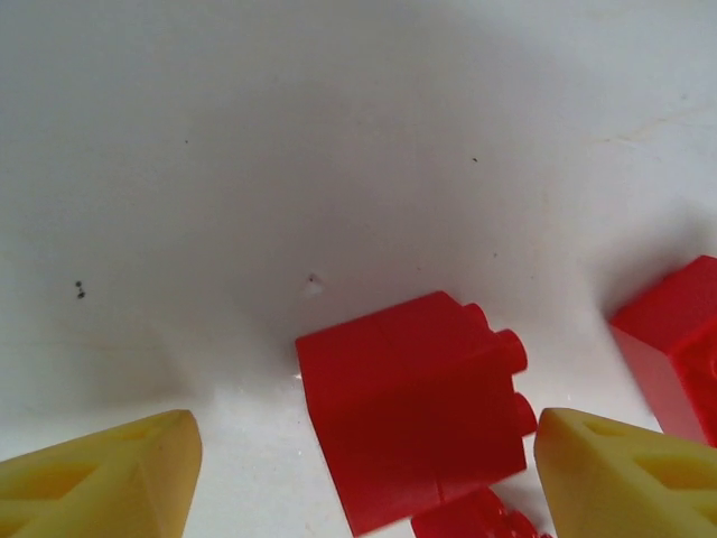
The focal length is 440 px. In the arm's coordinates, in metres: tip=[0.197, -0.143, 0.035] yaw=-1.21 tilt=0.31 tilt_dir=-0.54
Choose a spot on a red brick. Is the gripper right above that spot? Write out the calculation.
Red brick: pixel (413, 415)
Spot straight below the gripper: (366, 432)
Offset right in the picture ~ 0.006 m
Offset up in the picture ~ 0.011 m
Picture right, in the arm's axes = (cos(yaw), sin(yaw)) = (cos(-1.21), sin(-1.21)) = (0.353, -0.936)
Picture up, in the arm's axes = (-sin(yaw), cos(yaw)) = (0.936, 0.353)
Move = offset right * picture right + offset up * picture up = 0.006 * (0.353, -0.936) + 0.011 * (0.936, 0.353) = (0.012, -0.002) m
Goal = tip + move = (0.197, -0.143) + (0.012, -0.002) = (0.209, -0.145) m
Length of the move = sqrt(0.012**2 + (-0.002)**2) = 0.012 m
Lined up (within 0.02 m)? 0.012 < 0.02, so yes
